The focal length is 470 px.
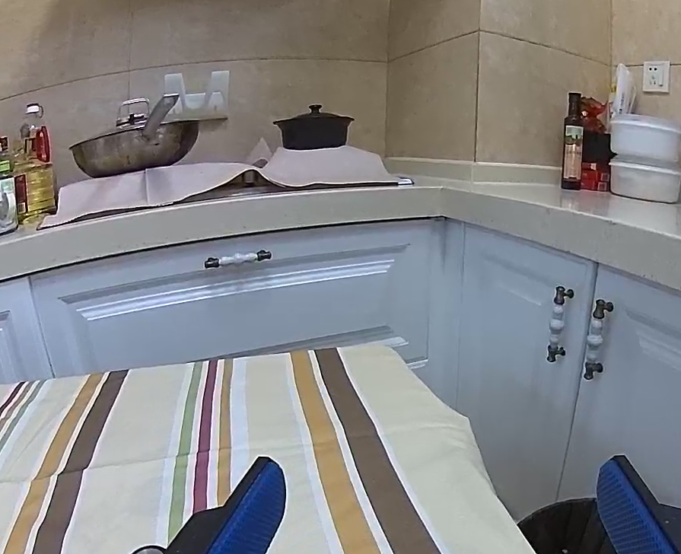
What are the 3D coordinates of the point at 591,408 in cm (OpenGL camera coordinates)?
(36.6, -19.0, -60.0)

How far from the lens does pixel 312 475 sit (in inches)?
14.30

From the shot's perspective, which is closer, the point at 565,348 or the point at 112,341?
the point at 565,348

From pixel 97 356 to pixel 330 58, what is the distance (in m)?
1.05

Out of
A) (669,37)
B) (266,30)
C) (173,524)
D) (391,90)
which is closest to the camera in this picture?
(173,524)

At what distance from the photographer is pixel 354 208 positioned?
2.802 feet

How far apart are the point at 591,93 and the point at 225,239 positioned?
3.241ft

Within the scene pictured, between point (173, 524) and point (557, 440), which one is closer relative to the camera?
point (173, 524)

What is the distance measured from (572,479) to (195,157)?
1.22m

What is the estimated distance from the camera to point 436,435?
40.5 cm

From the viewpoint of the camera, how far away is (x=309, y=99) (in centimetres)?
134.7

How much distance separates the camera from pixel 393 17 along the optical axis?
1320 mm

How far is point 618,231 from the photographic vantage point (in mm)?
499

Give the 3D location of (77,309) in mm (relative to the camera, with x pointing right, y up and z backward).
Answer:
(-473, -39, -743)

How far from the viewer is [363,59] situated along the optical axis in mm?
1365

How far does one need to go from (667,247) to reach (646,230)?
0.118 ft

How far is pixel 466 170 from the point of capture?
1.03 metres

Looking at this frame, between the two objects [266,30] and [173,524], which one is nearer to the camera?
[173,524]

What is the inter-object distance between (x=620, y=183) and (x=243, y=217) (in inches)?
31.67

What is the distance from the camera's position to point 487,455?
888 mm

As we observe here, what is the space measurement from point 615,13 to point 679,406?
44.45 inches

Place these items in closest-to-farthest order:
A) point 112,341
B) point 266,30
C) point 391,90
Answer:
point 112,341 → point 266,30 → point 391,90

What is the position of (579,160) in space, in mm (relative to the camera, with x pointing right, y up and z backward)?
(533, 287, -963)
